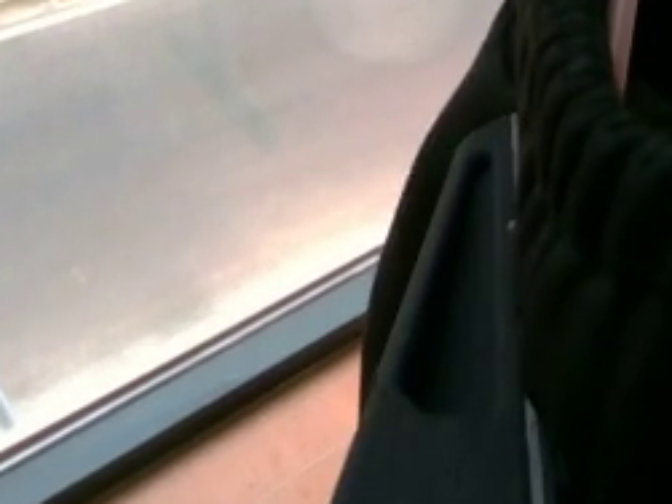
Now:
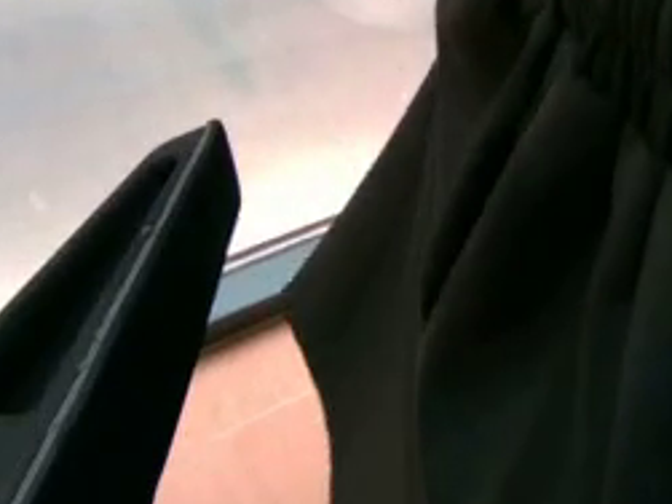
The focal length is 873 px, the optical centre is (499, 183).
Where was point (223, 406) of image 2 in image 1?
[283, 454]
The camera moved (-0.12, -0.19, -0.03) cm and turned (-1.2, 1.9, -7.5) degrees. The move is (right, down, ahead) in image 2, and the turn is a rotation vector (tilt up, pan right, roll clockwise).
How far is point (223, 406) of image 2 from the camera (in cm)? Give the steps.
Same point in image 1: (283, 454)
Lens distortion: small
With the camera's turn undone = (283, 454) rotated by (1.2, -1.9, 7.5) degrees = (221, 404)
Disparity in x = 221 - 223 = -2 px, too small to triangulate
Depth by eye ≈ 122.6 cm
